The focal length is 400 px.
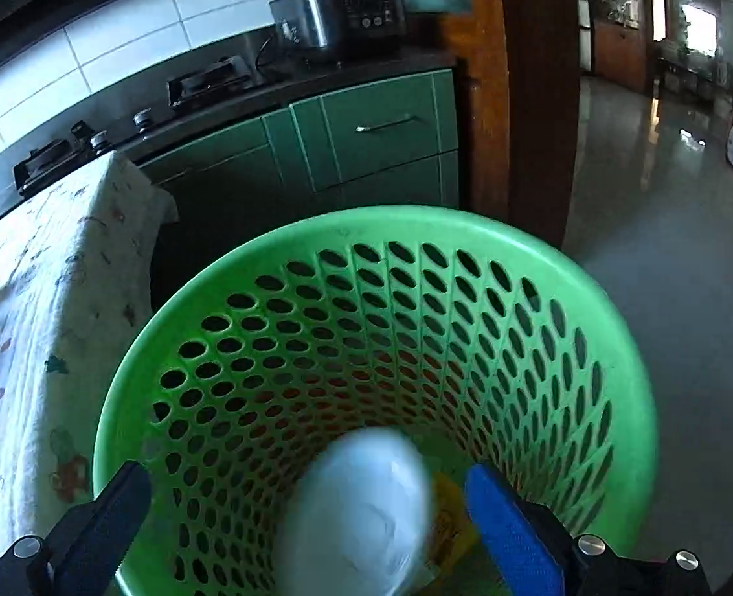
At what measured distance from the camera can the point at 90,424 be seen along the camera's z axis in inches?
7.24

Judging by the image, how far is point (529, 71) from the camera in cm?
73.7

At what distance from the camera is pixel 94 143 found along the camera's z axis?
0.66 m

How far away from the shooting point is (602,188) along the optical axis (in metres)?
1.76

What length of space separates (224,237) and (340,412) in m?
0.58

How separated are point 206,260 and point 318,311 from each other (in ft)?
2.01

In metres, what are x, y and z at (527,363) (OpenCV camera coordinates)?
(0.108, 0.040, 0.248)

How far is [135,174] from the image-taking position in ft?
1.79

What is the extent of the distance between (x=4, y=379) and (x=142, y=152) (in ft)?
1.95

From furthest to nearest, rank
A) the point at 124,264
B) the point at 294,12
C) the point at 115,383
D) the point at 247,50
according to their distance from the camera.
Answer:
the point at 247,50 → the point at 294,12 → the point at 124,264 → the point at 115,383

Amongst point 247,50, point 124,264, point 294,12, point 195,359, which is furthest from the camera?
point 247,50

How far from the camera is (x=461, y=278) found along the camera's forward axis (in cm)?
26.4

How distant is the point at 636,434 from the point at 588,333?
0.218ft

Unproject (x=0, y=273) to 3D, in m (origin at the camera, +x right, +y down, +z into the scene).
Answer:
(-0.400, -0.046, 0.305)

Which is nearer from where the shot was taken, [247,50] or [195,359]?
[195,359]

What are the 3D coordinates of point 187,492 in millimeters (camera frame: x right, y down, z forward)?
(-101, 110, 192)

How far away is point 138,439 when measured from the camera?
17.1 cm

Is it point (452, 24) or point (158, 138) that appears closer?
point (158, 138)

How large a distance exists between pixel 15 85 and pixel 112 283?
1072 millimetres

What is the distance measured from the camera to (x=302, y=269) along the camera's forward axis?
10.69 inches

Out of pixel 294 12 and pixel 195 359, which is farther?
pixel 294 12

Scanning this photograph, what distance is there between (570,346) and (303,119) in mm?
696

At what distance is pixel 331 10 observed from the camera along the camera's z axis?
670mm
